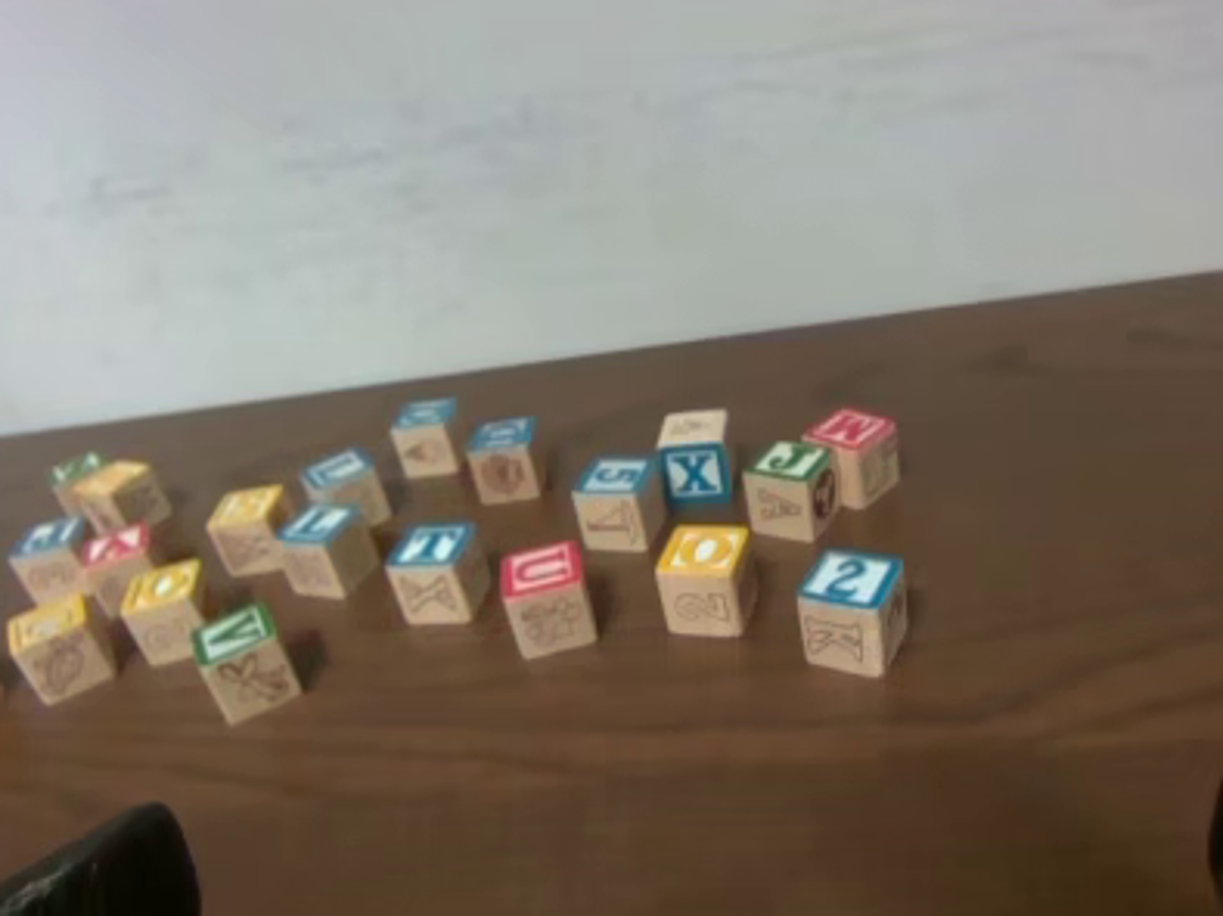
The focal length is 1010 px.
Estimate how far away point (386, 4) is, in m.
0.537
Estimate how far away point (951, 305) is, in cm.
60.0
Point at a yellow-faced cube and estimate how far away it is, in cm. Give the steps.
Position in the image: (63, 656)
Opposite edges: (40, 606), (77, 695)
Apparent size = √((77 - 40)² + (695 - 606)²) = 96 px
Real size ≈ 4.1 cm
Depth = focal length × real size / apparent size = 1010 × 4.1 / 96 = 43.1 cm
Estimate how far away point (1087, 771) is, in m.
0.298
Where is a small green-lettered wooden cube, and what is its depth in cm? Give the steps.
Position in the image: (240, 656)
Opposite edges: (224, 616), (264, 710)
Apparent size = √((264 - 224)² + (710 - 616)²) = 102 px
Real size ≈ 3.9 cm
Depth = focal length × real size / apparent size = 1010 × 3.9 / 102 = 38.6 cm
